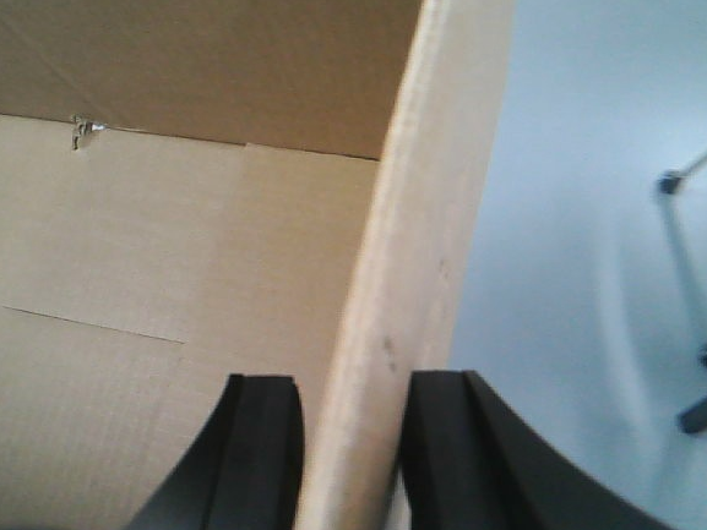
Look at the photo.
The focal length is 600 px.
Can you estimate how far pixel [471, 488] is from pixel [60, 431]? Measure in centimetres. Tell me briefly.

Somewhere around 29.5 cm.

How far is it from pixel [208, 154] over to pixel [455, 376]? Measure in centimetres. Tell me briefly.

Around 28.5 cm, point to point.

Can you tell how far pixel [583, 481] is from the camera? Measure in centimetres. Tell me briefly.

8.0 cm from the camera.

